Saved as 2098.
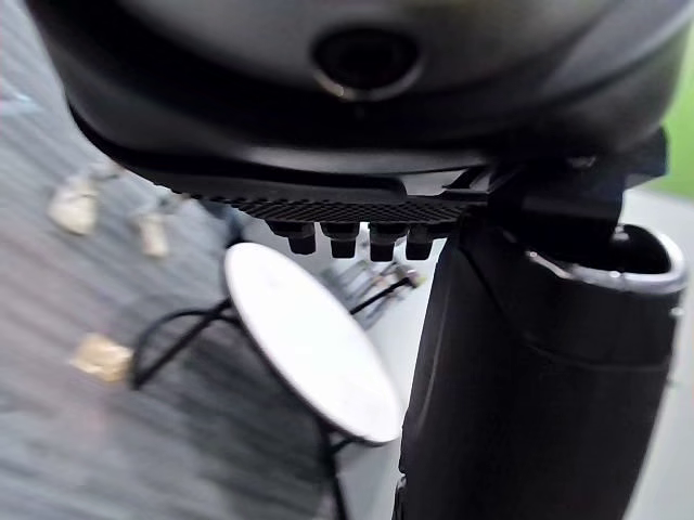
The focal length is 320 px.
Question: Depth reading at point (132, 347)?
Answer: 34.7 inches

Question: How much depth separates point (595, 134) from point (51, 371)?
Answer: 24.9 inches

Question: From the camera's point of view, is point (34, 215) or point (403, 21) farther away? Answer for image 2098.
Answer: Point (34, 215)

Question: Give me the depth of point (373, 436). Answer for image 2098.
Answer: 31.9 inches

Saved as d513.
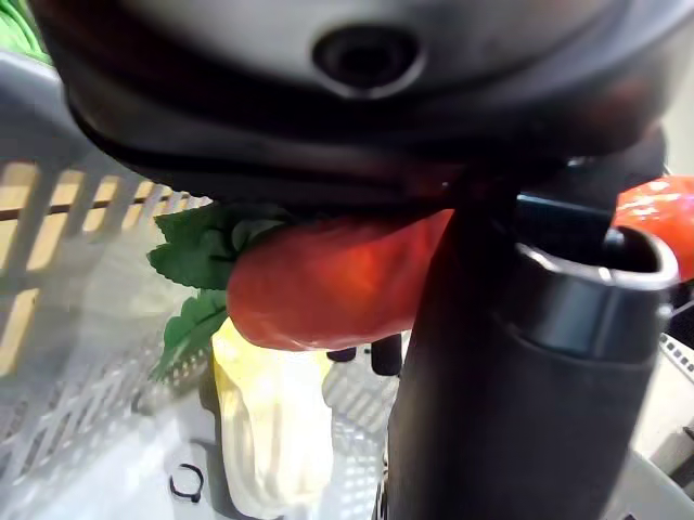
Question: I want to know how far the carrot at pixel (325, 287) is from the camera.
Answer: 3.2 inches

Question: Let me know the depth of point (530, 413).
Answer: 1.8 inches

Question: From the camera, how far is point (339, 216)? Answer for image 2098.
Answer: 3.3 inches

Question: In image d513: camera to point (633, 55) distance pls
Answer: 1.6 inches

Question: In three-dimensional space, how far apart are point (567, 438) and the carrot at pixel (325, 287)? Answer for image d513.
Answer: 2.2 inches

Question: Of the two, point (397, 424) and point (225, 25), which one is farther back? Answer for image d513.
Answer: Point (397, 424)

